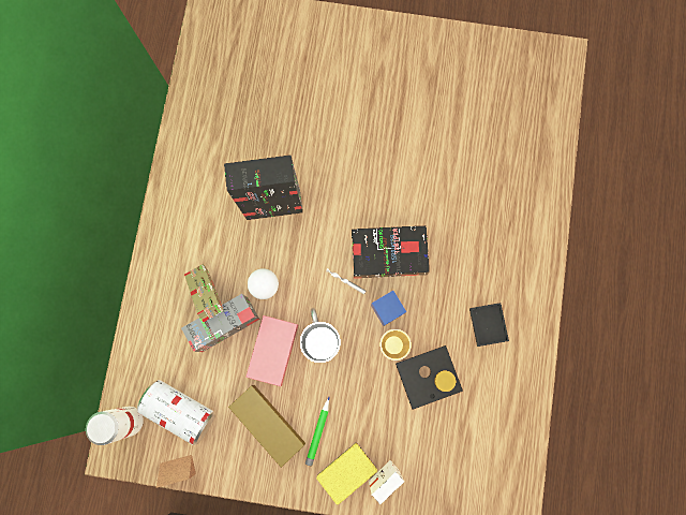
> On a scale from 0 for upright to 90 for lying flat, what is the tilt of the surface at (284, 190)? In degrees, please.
0 deg
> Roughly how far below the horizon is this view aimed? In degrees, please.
80 deg
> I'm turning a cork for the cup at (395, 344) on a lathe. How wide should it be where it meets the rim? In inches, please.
2 in
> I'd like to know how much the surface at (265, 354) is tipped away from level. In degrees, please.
0 deg
